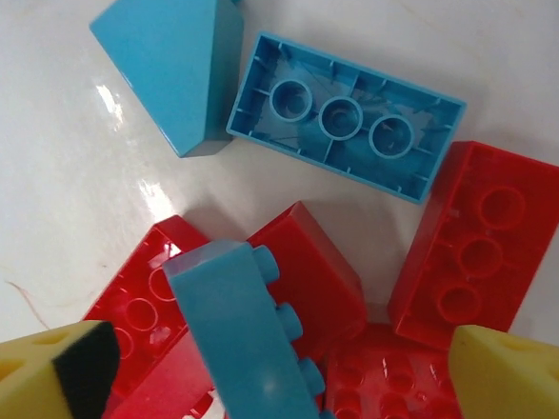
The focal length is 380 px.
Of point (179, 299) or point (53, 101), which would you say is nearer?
point (179, 299)

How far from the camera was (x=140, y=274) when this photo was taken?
13.0cm

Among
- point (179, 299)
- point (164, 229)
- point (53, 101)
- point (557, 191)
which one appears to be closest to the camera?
point (179, 299)

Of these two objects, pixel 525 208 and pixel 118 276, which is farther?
pixel 118 276

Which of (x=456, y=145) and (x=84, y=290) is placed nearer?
(x=456, y=145)

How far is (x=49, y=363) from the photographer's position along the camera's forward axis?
0.224 feet

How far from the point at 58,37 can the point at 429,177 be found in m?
0.14

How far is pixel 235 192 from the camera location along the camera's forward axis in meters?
0.14

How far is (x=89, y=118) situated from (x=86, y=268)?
6.3cm

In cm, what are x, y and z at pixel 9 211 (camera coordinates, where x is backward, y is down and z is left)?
(-15.9, 0.1, 11.6)

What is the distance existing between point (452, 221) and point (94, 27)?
0.399 ft

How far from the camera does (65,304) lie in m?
0.16

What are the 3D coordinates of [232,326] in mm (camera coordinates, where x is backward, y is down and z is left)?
(-83, 26, 10)

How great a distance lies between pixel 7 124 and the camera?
15.2cm

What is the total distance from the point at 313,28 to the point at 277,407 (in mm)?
117

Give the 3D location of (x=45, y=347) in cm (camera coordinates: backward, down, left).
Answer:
(-7.5, 2.8, 4.8)

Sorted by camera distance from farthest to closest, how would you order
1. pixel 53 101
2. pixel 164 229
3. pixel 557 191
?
pixel 53 101 → pixel 164 229 → pixel 557 191

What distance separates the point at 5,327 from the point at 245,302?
5.94 inches

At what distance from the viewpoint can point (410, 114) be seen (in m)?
0.12

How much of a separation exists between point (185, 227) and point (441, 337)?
0.311 ft

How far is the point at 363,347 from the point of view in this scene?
128 mm

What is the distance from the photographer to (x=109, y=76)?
14.2 centimetres

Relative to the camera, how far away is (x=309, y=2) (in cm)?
12.7
